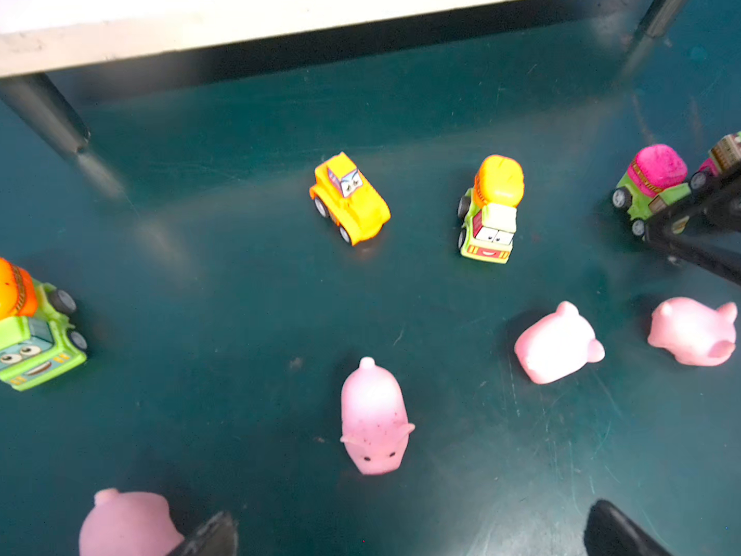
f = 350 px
Does the orange car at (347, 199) appear to the right of the jaws? Write 1 for yes and 0 for no.
=> 0
If the goal is clearance from the small pink plastic pig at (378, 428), is the correct sideways move for the gripper right or left?
=> Right
